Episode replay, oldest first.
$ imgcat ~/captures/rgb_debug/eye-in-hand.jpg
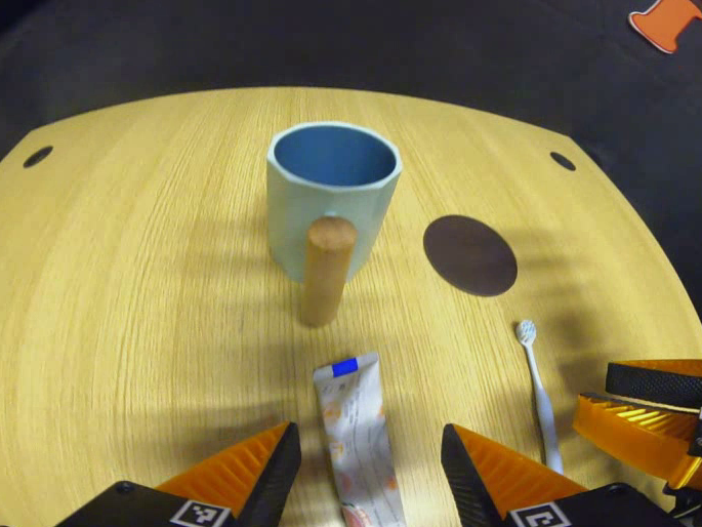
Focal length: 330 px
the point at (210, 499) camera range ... 6.8 centimetres
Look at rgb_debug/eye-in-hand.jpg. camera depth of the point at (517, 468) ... 8.4 centimetres
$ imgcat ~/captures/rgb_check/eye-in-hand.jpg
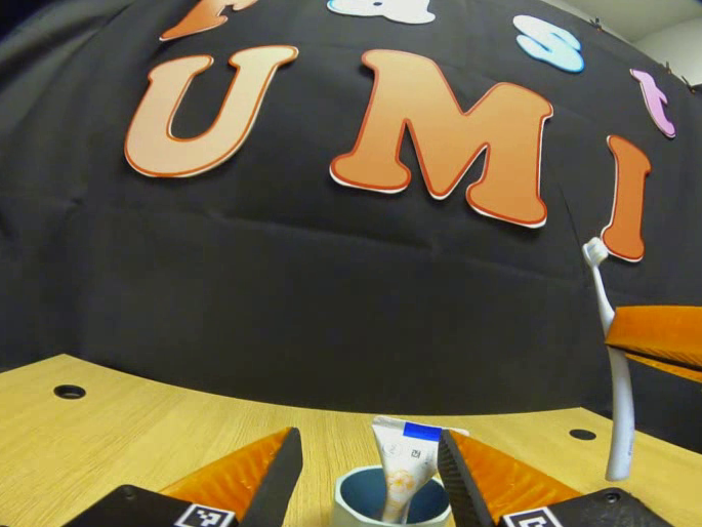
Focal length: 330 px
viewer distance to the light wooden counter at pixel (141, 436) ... 32.2 centimetres
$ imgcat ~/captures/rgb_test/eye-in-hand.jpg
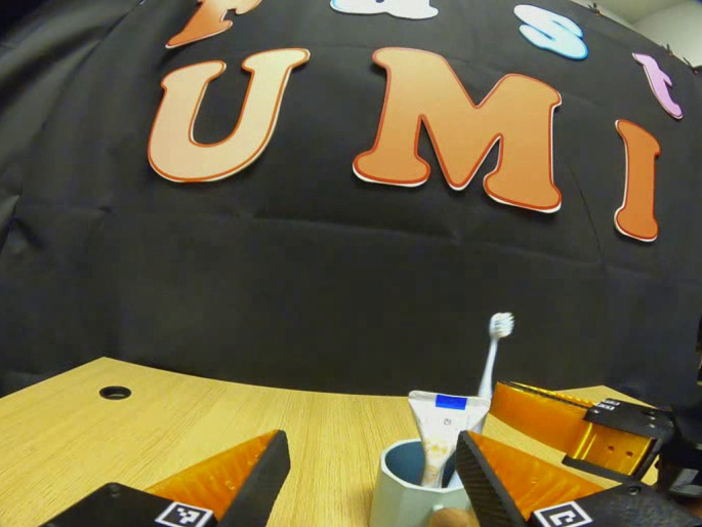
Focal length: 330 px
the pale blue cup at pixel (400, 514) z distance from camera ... 18.1 centimetres
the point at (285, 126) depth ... 54.2 centimetres
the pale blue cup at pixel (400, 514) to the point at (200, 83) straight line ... 84.9 centimetres
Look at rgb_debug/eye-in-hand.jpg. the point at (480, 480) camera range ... 8.0 centimetres
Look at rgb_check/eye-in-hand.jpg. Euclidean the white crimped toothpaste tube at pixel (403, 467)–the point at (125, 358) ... 59.2 centimetres
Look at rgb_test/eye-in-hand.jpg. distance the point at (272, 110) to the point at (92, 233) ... 47.7 centimetres
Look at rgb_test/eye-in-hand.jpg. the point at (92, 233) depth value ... 55.1 centimetres
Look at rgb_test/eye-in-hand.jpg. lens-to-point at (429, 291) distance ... 56.4 centimetres
